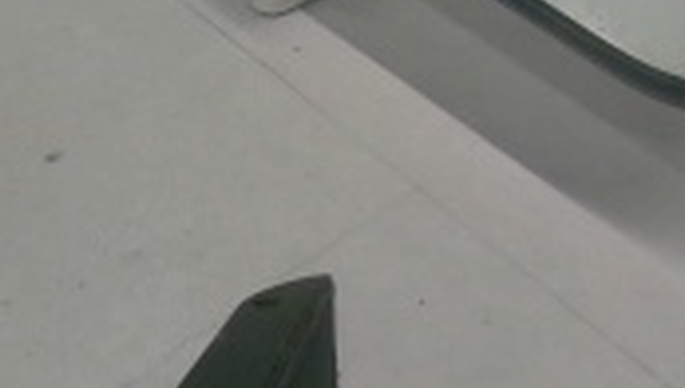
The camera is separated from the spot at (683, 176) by 17 centimetres.
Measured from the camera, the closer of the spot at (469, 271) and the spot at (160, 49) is the spot at (469, 271).
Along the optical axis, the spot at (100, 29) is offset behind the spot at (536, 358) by 6 centimetres.
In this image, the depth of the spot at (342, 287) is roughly 15 centimetres.
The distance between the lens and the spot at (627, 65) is 15 centimetres.
